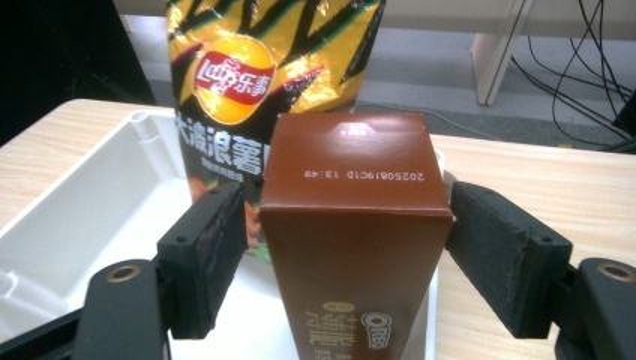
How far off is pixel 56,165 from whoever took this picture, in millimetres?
around 396 mm
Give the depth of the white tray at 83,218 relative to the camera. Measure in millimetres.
around 276 mm
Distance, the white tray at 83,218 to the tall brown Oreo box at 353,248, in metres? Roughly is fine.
around 0.29 m
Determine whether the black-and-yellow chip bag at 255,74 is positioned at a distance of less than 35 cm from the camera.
yes
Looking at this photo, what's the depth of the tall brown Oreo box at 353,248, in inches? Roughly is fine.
around 3 in
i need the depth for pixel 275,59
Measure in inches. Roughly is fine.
around 8 in
